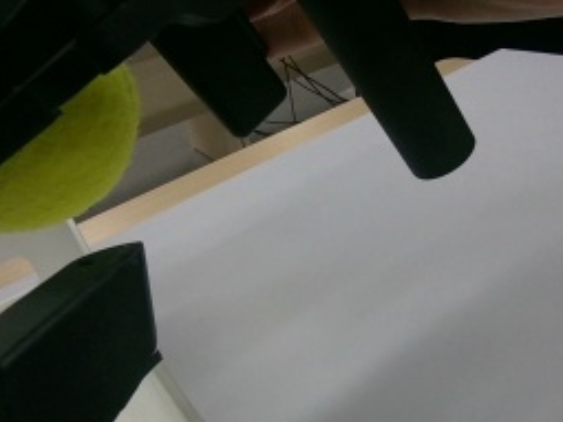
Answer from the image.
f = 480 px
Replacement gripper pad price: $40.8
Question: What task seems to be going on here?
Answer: Handling a tennis ball

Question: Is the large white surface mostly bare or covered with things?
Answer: Mostly bare

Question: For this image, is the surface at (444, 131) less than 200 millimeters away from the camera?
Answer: Yes.

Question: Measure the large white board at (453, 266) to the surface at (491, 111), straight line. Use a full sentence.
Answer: The Euclidean distance from the large white board at (453, 266) to the surface at (491, 111) measures 270 millimeters.

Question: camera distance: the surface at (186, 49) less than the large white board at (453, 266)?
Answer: Yes.

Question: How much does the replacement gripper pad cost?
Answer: The replacement gripper pad costs $40.8.

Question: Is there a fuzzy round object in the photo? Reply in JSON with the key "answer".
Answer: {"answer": "yes"}

